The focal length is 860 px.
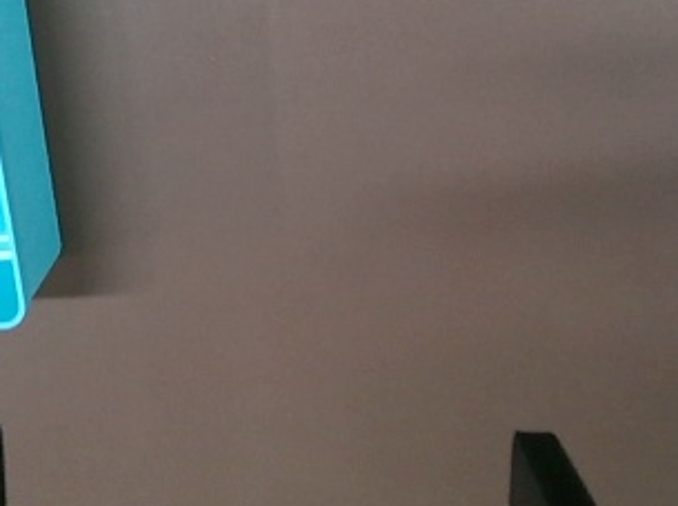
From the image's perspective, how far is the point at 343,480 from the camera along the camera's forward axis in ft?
2.172

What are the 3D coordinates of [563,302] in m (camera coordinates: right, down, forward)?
(0.158, 0.034, 0.619)

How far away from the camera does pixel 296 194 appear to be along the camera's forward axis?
1.953 feet

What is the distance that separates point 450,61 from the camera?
56.7 cm

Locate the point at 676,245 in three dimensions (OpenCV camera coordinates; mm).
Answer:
(234, -7, 605)

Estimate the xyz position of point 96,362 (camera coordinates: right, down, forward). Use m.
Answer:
(-0.177, 0.079, 0.634)

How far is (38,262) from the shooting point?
55.9 centimetres

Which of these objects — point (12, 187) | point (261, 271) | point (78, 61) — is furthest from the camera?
point (261, 271)

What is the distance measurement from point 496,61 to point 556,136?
0.066 m

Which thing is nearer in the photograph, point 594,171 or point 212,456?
point 594,171

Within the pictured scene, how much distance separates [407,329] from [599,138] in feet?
0.616

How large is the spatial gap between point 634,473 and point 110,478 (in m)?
0.389

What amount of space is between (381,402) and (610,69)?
28.4 centimetres

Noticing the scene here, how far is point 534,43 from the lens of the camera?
1.849 feet

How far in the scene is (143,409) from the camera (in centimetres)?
64.5

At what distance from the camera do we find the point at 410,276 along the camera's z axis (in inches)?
24.14

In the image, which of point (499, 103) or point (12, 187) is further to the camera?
point (499, 103)

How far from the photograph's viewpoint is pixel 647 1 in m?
0.555

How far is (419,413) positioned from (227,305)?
0.160 metres

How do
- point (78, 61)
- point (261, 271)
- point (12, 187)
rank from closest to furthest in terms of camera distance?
point (12, 187) < point (78, 61) < point (261, 271)

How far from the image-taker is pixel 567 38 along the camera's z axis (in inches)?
22.14

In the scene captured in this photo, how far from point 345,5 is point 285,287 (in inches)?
7.91

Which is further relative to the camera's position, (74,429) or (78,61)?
(74,429)
